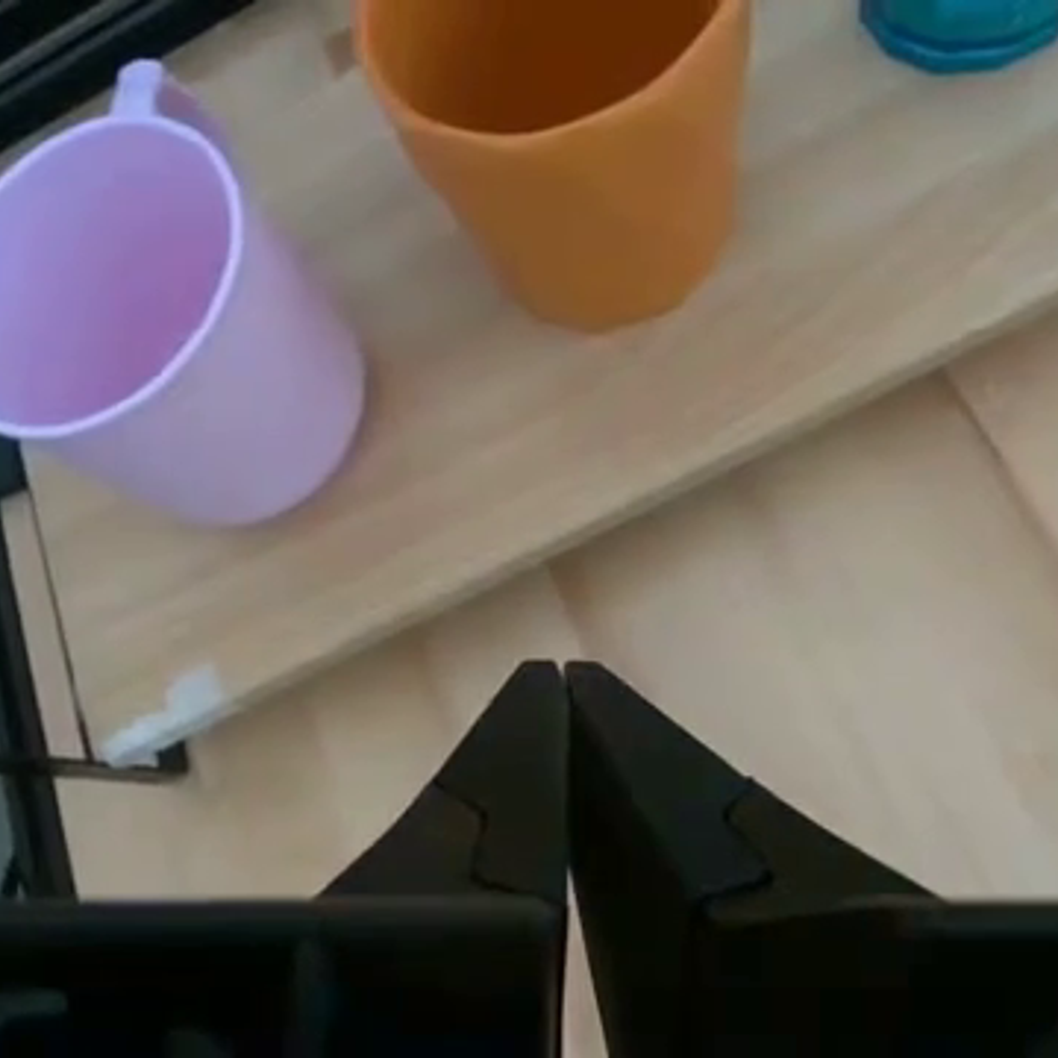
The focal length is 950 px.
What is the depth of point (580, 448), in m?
0.275
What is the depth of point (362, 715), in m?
0.316
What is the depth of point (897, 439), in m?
0.293
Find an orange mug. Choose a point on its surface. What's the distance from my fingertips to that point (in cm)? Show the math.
Where the fingertips would meet: at (574, 699), depth ~ 10.9 cm
Orange mug: at (603, 130), depth ~ 18.8 cm
Forward = object depth - fingertip depth = 18.8 - 10.9 = 7.9 cm
Right of the fingertips ~ 1.4 cm
Down from the fingertips ~ -9.9 cm
Straight-line distance = sqrt(forward**2 + right**2 + down**2) = sqrt(7.9**2 + 1.4**2 + (-9.9)**2) = 12.7 cm
